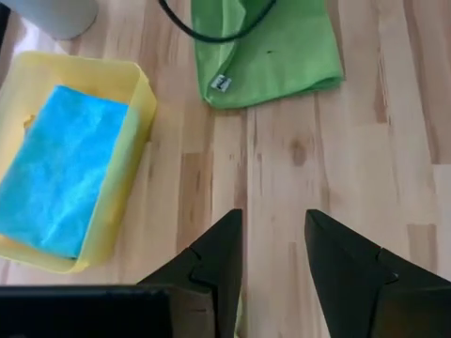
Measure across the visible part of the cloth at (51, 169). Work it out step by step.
Real span ≈ 20.3 cm
Opposite edges: (27, 244), (77, 92)
Span in the image = sqrt((77 - 27)^2 + (244 - 92)^2) = 160 px
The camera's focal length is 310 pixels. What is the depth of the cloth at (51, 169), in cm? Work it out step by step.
Distance = focal length * real span / span in the image = 310 * 20.3 / 160 = 39.3 cm
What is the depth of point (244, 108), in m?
0.410
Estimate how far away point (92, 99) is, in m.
0.405
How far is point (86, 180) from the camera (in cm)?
37.5
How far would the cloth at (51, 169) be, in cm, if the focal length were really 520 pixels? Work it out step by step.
Distance = focal length * real span / span in the image = 520 * 20.3 / 160 = 66.0 cm
